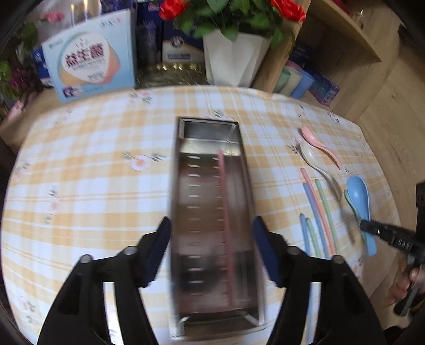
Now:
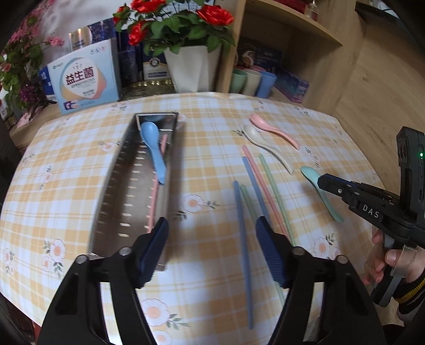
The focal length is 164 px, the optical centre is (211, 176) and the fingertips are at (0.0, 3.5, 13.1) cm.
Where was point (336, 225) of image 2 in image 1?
[365, 248]
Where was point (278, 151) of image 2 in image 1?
[328, 174]
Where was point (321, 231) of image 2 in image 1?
[356, 255]
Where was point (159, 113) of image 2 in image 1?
[207, 117]
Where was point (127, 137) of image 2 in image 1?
[175, 152]
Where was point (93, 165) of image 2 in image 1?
[124, 193]
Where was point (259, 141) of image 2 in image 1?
[314, 161]
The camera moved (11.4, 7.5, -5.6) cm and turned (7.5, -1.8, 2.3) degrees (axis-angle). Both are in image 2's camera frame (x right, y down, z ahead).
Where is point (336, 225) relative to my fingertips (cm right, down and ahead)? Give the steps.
In image 1: (365, 248)
Lens distortion: too large to triangulate
Estimated depth ~ 23.5 cm
Right of the camera ~ 24.0 cm
Down from the camera ~ 9.4 cm
Offset = (right, down, depth) - fingertips = (24.0, 9.4, 23.5) - (0.0, 3.5, 13.1) = (24.0, 5.9, 10.4) cm
Between the fingers? no
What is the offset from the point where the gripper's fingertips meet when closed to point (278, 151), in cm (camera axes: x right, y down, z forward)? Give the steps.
In image 1: (328, 174)
Lens distortion: too large to triangulate
Estimated depth ~ 31.4 cm
Right of the camera ~ 13.7 cm
Down from the camera ~ -5.1 cm
Offset = (right, down, depth) - fingertips = (13.7, -5.1, 31.4) - (0.0, 3.5, 13.1) = (13.7, -8.6, 18.3) cm
Between the fingers? no
